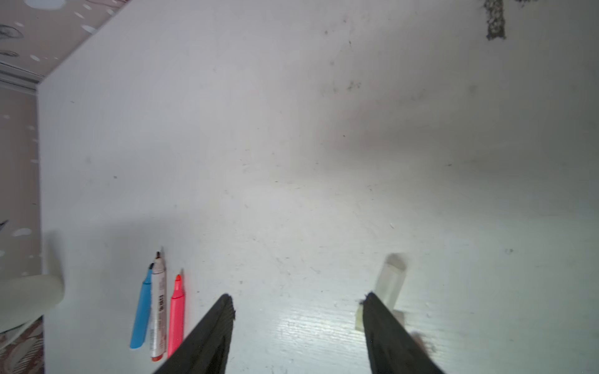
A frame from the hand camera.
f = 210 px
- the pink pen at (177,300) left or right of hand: left
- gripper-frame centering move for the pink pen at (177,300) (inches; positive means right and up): [-6.0, -5.9]
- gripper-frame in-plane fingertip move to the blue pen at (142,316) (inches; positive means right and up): [-8.6, -7.7]
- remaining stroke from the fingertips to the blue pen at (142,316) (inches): 4.8
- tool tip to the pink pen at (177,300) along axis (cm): 11.1
